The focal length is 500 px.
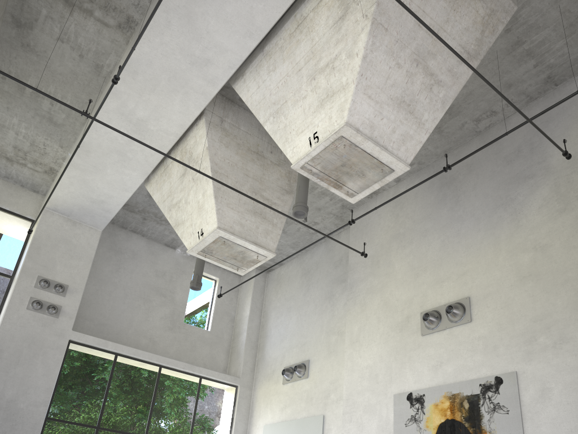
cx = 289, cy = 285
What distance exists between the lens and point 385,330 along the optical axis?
31.9ft

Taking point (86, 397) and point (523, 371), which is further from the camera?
point (86, 397)

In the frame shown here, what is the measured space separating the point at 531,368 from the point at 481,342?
95 centimetres

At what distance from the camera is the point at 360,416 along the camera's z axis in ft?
31.1

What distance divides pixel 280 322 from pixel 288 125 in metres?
7.61

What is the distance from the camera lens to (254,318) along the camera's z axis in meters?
14.6

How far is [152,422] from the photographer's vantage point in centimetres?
3002

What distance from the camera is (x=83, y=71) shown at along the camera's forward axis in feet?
29.5

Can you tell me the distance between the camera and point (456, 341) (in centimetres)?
827

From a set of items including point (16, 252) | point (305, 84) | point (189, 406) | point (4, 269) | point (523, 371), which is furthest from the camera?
point (16, 252)

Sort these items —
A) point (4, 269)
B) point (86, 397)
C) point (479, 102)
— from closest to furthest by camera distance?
point (479, 102) → point (86, 397) → point (4, 269)

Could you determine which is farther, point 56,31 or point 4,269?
point 4,269

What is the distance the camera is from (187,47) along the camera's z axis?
7460 mm

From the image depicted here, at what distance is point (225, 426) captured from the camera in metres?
33.1

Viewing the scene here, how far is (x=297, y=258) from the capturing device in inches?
561

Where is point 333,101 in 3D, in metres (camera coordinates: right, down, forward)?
(0.56, -2.32, 6.25)

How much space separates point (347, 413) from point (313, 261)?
4921 mm

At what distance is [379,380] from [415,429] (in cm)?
131

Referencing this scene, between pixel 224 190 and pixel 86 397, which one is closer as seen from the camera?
pixel 224 190

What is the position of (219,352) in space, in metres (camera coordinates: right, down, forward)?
(-2.03, 1.92, 14.40)

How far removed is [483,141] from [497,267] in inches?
106

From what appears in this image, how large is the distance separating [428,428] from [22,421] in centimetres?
803

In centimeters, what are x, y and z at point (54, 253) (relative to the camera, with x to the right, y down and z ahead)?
(-549, -76, 1161)
